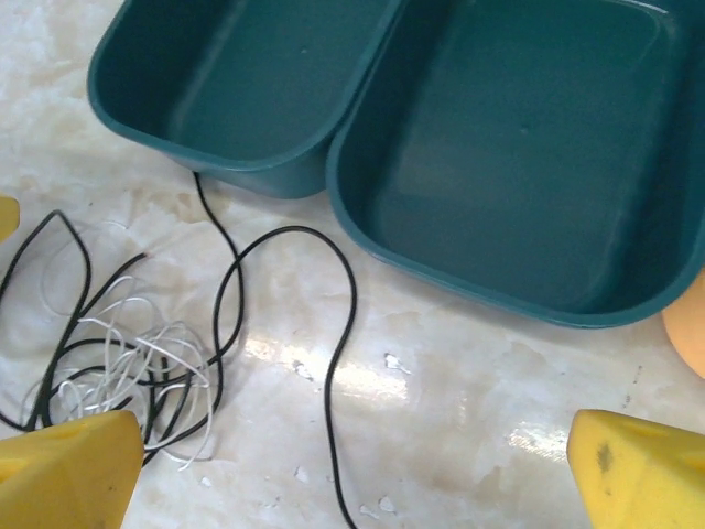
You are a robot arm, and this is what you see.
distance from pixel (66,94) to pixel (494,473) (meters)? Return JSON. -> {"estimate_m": 0.399}
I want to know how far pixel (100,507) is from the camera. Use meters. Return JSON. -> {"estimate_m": 0.080}
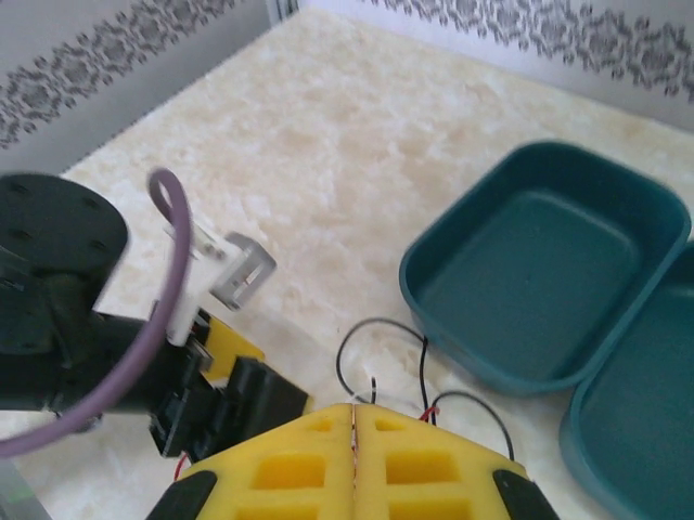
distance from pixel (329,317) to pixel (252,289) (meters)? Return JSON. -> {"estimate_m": 0.148}
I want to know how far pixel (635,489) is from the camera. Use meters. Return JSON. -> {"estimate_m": 0.308}
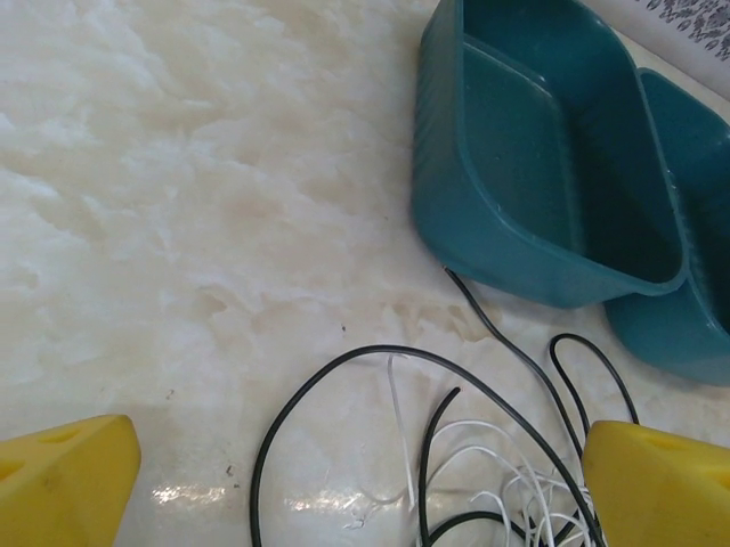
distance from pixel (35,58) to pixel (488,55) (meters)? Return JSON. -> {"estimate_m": 0.312}
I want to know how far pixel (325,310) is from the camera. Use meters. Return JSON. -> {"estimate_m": 0.215}
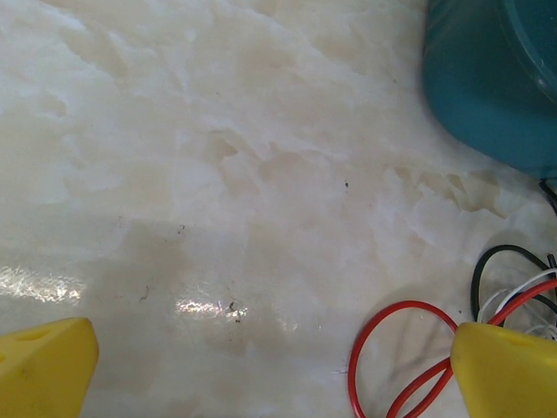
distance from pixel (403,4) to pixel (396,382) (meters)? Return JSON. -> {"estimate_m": 0.214}
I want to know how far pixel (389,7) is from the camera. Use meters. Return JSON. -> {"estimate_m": 0.215}
